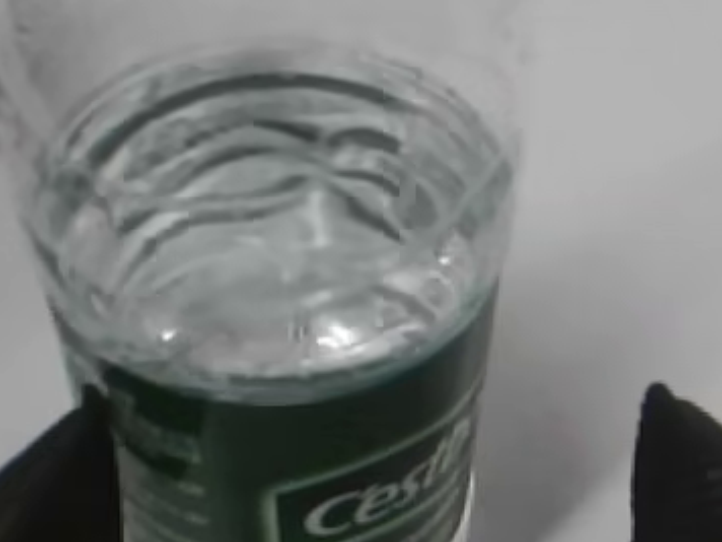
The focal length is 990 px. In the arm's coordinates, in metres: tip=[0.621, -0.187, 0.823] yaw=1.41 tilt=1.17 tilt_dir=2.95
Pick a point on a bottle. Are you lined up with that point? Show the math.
Bottle: pixel (250, 11)
Spot straight below the gripper: (378, 466)
Error right in the image: about -0.031 m
Error up in the image: about 0.210 m
Image right, in the arm's axes = (cos(yaw), sin(yaw)) = (cos(1.41), sin(1.41)) = (0.160, 0.987)
Image up, in the arm's axes = (-sin(yaw), cos(yaw)) = (-0.987, 0.160)
Move = error right * image right + error up * image up = -0.031 * (0.160, 0.987) + 0.210 * (-0.987, 0.160) = (-0.212, 0.003) m
New position = tip + move = (0.621, -0.187) + (-0.212, 0.003) = (0.409, -0.184) m
Distance to move = sqrt((-0.212)^2 + 0.003^2) = 0.212 m
Lined up (within 0.02 m)? 0.212 >= 0.02, so no
